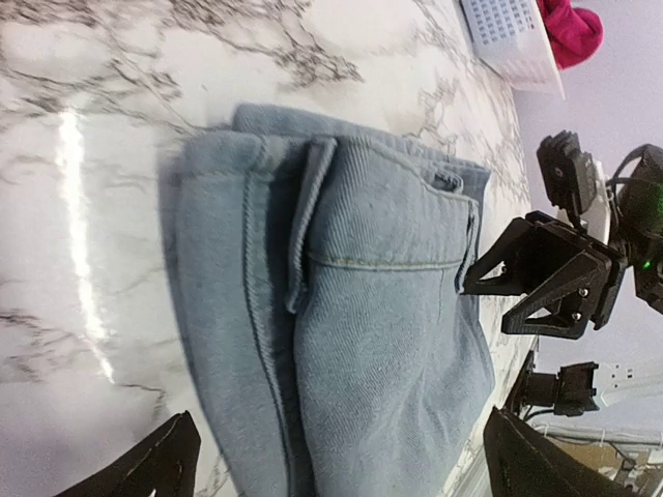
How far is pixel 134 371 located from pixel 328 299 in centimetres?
7.0

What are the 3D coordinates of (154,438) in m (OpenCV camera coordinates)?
(-0.047, 0.047, 0.074)

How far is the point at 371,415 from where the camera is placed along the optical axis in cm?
12.9

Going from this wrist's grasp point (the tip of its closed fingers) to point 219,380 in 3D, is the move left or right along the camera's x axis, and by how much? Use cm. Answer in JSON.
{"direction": "left", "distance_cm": 4.2}

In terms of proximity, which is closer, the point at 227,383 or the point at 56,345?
the point at 56,345

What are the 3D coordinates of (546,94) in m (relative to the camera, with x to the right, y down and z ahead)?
(0.448, -0.346, 0.605)

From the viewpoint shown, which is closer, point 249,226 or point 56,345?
point 56,345

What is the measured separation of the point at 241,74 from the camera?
128mm

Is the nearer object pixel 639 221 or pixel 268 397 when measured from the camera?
pixel 268 397

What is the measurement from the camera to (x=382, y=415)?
136mm

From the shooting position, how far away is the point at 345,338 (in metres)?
0.122

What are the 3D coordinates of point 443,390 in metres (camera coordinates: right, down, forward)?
(0.071, 0.091, 0.216)

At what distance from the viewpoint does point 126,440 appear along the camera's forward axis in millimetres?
89

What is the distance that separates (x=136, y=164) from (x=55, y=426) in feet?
0.282

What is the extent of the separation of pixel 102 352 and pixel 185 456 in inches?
1.57

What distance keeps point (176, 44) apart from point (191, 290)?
0.091 metres

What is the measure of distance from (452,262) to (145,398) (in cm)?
16.0

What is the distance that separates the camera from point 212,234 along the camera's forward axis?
10.8 cm

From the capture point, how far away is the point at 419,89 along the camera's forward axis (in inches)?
9.92

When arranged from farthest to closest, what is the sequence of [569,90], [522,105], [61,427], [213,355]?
[522,105]
[569,90]
[213,355]
[61,427]

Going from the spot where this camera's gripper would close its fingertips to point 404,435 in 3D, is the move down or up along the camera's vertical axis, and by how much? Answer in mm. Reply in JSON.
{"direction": "down", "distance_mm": 42}

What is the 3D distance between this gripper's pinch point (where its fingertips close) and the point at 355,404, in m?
0.033

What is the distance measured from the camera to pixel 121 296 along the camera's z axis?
0.305 feet

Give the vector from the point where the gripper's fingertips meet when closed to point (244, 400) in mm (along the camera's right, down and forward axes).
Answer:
(-35, -1, 23)

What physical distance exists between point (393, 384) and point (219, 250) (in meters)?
0.088

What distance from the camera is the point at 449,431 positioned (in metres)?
0.207

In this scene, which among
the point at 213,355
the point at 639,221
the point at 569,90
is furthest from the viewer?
the point at 569,90
